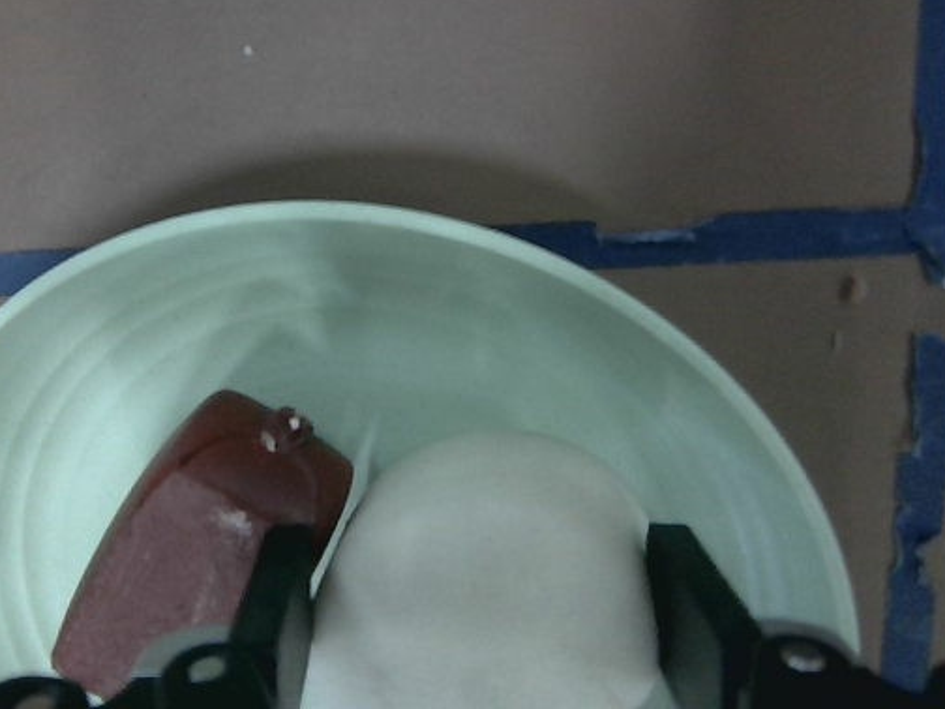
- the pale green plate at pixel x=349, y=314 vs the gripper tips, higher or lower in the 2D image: higher
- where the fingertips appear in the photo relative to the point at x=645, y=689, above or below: above
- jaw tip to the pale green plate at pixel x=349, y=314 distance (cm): 5.5
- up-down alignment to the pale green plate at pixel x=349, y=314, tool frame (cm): 4.5 up
